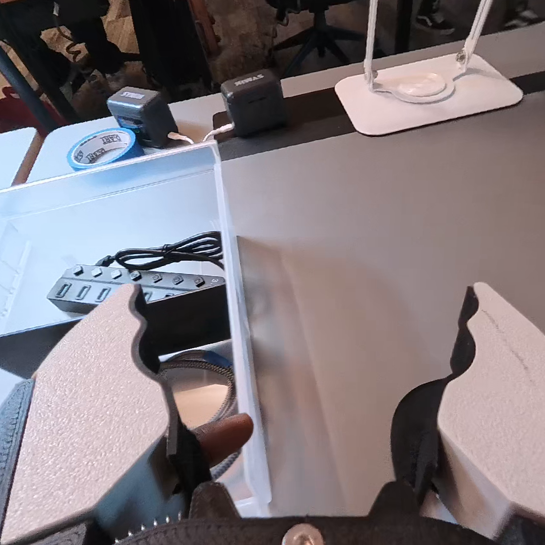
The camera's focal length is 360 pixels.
[request] Is the spot at column 88, row 299 or is the spot at column 181, row 69 the farther one from the camera?
[reply] The spot at column 181, row 69 lies farther out.
[request] Estimate the distance that separates the spot at column 210, row 224 and the spot at column 537, row 257. Report lengths in inches.
[reply] Looks like 12.6 inches.
[request] For the log: distance between the spot at column 97, row 455 and the spot at column 259, row 244, in inches?
[reply] I'd say 12.8 inches.
[request] i need the depth for the spot at column 210, row 224
Report lengths in inches.
[reply] Roughly 15.4 inches.
[request] Guess how far the spot at column 537, row 257 is from the lens. Report lengths in inches.
[reply] Approximately 12.0 inches.
[request] Check: the spot at column 97, row 455 nearer than 4.3 inches to camera? True or false?
[reply] True.
[request] Report the point-to-point distance between the spot at column 181, row 69 and the spot at column 446, row 272. Report lengths in inches.
[reply] Just about 83.8 inches.
